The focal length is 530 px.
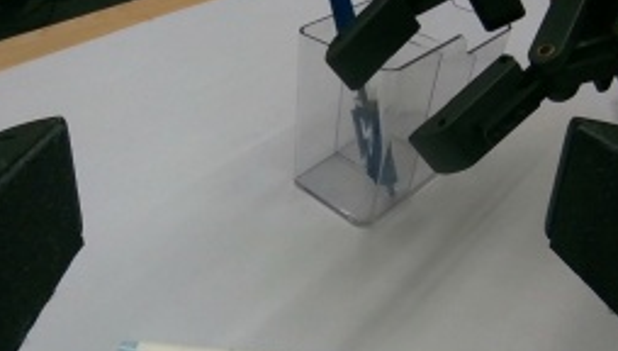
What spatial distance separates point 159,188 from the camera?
1.063 feet

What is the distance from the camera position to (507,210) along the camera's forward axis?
0.33 metres

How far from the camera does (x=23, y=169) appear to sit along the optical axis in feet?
0.24

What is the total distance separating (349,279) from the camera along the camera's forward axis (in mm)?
279

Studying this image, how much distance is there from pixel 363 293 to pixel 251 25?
0.32m

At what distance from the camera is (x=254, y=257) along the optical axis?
11.28 inches

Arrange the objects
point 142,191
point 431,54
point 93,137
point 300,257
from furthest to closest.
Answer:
point 93,137
point 142,191
point 300,257
point 431,54

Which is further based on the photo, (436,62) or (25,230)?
(436,62)

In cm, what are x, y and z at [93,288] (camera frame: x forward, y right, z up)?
(26.4, -11.0, -5.8)

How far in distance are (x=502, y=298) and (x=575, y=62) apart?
150 mm

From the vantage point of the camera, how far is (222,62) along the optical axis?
1.472 ft

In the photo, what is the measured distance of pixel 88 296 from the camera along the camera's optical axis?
260 mm

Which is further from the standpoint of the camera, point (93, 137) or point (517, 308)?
point (93, 137)

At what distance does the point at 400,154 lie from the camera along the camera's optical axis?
0.29 metres

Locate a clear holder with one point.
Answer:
(368, 127)

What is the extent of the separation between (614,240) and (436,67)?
0.637 feet

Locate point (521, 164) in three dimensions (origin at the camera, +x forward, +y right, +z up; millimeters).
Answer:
(362, 141, 7)

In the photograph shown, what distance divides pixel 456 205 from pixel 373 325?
10.5 cm
